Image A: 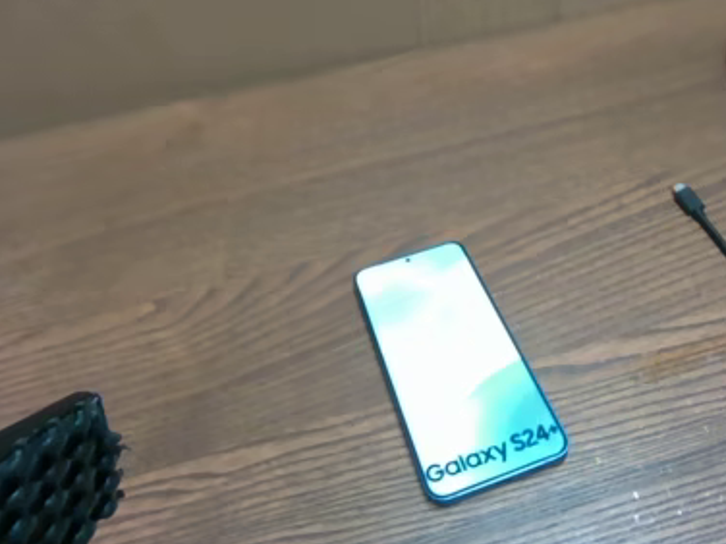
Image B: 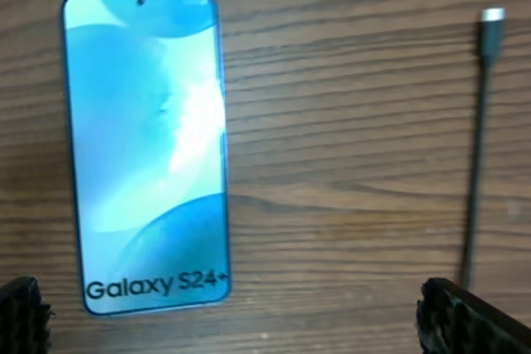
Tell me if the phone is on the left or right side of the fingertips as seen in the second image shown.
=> left
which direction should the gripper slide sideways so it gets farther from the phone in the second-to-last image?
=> left
